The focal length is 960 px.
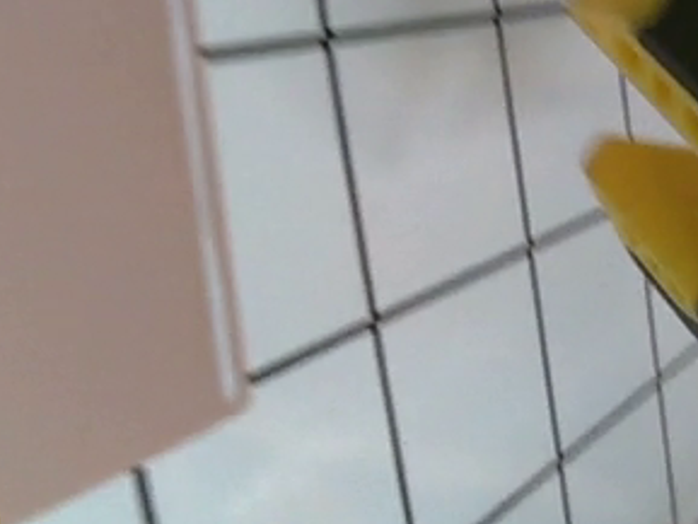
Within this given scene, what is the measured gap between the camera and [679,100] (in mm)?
195

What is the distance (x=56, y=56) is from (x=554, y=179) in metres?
0.24

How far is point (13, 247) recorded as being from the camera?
247 mm

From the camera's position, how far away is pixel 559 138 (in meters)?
0.42

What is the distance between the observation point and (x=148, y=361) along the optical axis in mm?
276

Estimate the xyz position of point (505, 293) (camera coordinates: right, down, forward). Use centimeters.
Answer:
(6.6, 1.3, 39.8)

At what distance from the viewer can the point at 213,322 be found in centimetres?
29.1

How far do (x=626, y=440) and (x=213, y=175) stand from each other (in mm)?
283

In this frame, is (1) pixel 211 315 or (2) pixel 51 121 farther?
(1) pixel 211 315

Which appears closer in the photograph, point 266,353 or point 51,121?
point 51,121

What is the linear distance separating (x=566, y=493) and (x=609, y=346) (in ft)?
0.24

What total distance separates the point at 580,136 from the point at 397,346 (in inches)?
6.07

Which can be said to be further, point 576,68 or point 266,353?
point 576,68

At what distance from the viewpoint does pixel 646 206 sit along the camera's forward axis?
0.965 feet

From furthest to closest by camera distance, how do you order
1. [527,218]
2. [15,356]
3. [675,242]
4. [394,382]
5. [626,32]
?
1. [527,218]
2. [394,382]
3. [675,242]
4. [15,356]
5. [626,32]

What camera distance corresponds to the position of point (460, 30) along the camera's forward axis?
0.37 meters

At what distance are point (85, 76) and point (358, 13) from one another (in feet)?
0.36

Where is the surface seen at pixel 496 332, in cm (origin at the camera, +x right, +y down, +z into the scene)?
(6.1, 2.9, 39.4)

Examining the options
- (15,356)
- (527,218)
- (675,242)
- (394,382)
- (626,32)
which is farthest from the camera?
(527,218)

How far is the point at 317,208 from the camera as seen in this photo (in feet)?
1.05

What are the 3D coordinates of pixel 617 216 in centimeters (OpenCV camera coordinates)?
(8.6, -1.5, 29.9)

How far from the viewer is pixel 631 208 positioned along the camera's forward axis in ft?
0.97
